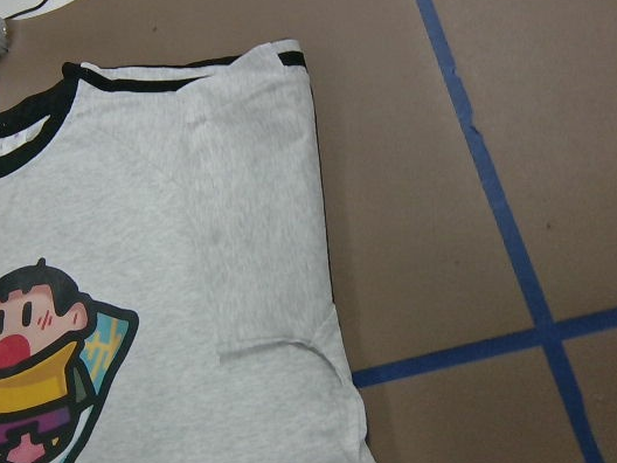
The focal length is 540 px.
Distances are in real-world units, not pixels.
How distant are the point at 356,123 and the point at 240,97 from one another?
9.0 centimetres

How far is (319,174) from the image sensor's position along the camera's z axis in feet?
1.200

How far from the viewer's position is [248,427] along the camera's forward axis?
33.8 cm

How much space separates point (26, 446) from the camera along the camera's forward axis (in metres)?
0.391

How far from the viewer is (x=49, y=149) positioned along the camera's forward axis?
460 millimetres

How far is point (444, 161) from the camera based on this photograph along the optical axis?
34.5 cm

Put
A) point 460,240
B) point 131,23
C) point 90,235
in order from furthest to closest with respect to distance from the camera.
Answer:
point 131,23, point 90,235, point 460,240

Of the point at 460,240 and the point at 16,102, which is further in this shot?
the point at 16,102

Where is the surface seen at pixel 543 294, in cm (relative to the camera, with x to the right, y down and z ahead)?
(13.1, 3.5, 30.7)

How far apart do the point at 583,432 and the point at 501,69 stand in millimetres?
217

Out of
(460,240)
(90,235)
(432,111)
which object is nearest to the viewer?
(460,240)

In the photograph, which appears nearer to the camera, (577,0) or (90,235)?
(577,0)

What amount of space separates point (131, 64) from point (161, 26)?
0.043 m

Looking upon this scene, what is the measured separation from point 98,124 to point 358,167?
0.760 ft

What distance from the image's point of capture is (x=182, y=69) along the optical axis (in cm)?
43.1

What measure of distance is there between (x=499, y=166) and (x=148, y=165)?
25.8 cm

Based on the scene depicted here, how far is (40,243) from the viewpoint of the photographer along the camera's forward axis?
0.437m

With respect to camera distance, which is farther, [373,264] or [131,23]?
[131,23]

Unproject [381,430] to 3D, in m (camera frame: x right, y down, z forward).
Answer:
(0.042, 0.114, 0.315)

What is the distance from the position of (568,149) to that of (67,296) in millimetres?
366

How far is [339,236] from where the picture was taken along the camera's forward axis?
35.5 cm

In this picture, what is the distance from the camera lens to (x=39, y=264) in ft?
1.417

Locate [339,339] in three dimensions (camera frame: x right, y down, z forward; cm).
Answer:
(1.9, 6.5, 33.0)
